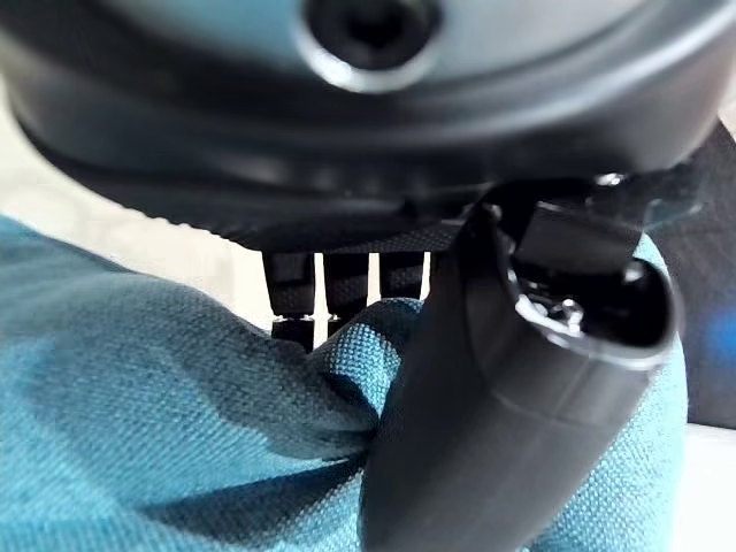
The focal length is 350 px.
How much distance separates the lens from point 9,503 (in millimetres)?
64

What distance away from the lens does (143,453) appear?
0.071 metres

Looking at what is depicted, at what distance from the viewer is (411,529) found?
3.10 inches

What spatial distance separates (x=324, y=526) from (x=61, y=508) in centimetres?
5.3

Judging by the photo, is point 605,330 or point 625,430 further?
point 625,430

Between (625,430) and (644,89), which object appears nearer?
(644,89)

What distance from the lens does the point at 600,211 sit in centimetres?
6.2

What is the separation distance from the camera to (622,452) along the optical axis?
0.082m

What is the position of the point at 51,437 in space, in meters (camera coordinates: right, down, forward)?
(-0.067, 0.030, 0.069)

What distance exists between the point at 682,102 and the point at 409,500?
0.090 meters

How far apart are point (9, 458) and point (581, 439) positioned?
10.6cm

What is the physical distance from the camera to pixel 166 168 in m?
0.064

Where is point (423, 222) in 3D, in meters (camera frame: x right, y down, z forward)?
(0.008, -0.014, 0.072)

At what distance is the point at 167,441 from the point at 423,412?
53 mm

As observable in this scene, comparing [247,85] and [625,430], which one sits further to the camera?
[625,430]

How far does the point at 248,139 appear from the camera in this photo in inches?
2.28

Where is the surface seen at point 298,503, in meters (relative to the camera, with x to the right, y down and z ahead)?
(-0.019, 0.047, 0.076)

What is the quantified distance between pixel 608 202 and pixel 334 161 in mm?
49

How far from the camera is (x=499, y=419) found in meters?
0.062

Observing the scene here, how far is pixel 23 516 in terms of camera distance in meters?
0.065

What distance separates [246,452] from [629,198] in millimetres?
88
